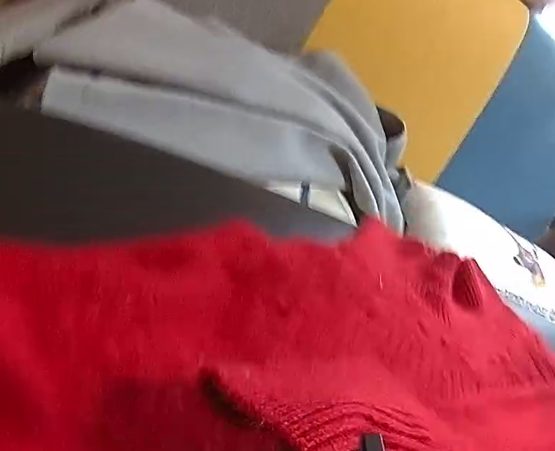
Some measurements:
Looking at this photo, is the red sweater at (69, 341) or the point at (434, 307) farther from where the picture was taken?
point at (434, 307)
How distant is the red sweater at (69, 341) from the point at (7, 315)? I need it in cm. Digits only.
2.9
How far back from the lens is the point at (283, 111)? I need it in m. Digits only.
0.602
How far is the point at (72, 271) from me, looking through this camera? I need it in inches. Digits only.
7.3
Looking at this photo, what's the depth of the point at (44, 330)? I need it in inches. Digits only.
6.4
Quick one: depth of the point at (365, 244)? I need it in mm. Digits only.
330
